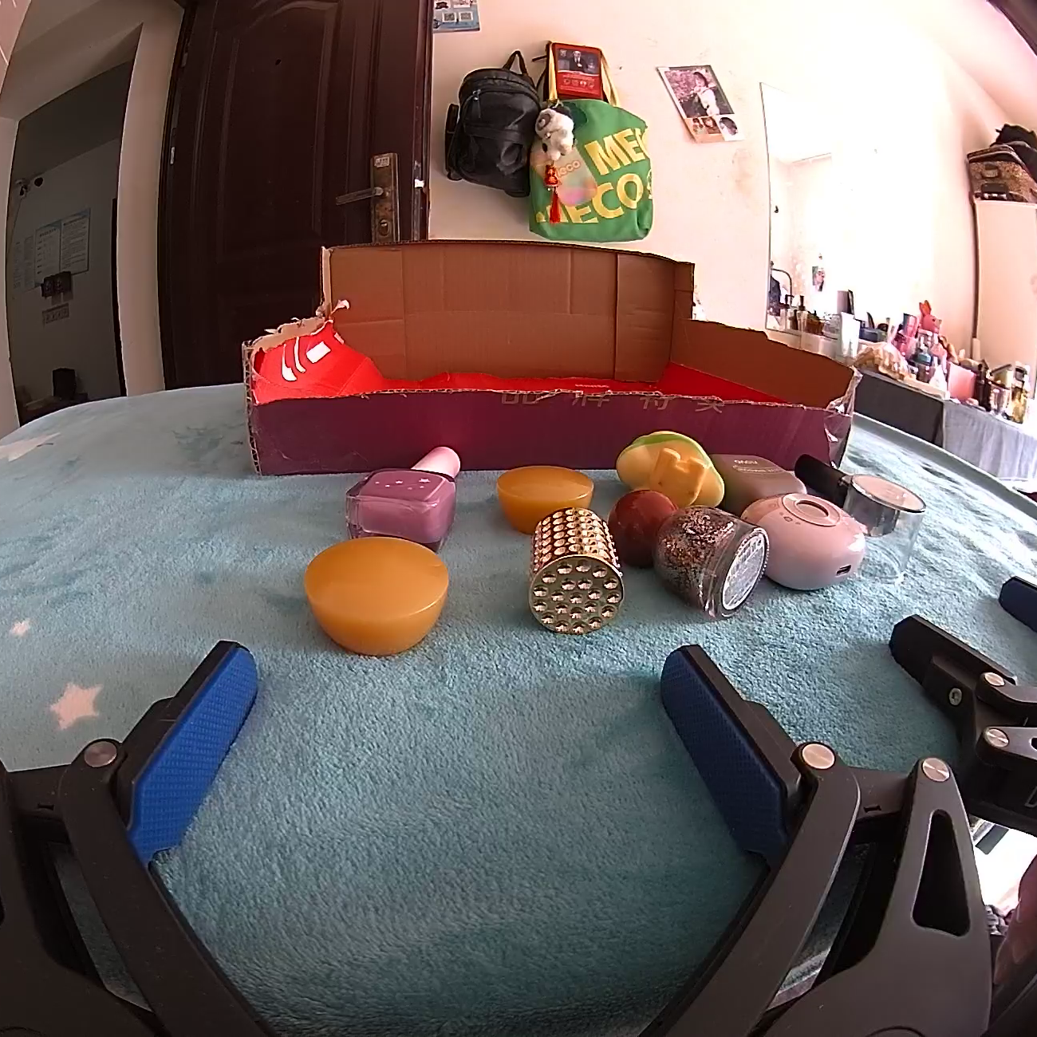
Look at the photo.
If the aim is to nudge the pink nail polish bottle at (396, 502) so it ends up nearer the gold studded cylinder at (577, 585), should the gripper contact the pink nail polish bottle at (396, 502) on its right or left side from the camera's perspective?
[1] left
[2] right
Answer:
1
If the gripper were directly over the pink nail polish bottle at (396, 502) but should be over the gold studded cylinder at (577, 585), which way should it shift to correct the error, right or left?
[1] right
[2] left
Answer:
1
